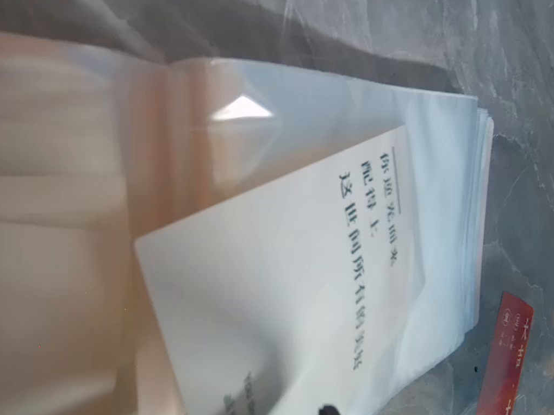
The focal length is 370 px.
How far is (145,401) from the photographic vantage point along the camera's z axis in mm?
98

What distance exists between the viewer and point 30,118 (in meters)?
0.081

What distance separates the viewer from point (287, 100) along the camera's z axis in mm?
116

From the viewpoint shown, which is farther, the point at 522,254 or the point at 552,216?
the point at 552,216

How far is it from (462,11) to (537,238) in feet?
0.785

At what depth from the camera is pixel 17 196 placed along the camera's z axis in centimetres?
7.8

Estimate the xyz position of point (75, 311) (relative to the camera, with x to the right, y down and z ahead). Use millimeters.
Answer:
(-48, 23, 85)

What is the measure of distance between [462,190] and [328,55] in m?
0.119

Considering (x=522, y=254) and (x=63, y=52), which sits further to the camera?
(x=522, y=254)

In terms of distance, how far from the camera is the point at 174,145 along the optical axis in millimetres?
101

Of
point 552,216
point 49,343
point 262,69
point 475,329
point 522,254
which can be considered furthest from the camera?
point 552,216

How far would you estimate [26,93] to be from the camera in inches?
3.17

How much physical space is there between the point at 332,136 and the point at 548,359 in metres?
0.464

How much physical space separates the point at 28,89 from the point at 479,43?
266 millimetres

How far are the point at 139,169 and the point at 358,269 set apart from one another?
0.087 metres

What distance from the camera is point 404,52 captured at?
0.643 feet

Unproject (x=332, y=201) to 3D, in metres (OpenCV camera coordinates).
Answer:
(0.019, -0.002, 0.130)

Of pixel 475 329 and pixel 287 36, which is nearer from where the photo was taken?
pixel 287 36

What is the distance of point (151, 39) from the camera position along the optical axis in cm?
11.2

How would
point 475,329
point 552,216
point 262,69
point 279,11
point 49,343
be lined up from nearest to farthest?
point 49,343, point 262,69, point 279,11, point 475,329, point 552,216

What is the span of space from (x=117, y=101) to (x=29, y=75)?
0.019 metres

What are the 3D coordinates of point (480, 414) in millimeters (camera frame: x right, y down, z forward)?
(172, 164, 309)

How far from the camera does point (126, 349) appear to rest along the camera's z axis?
0.307 feet
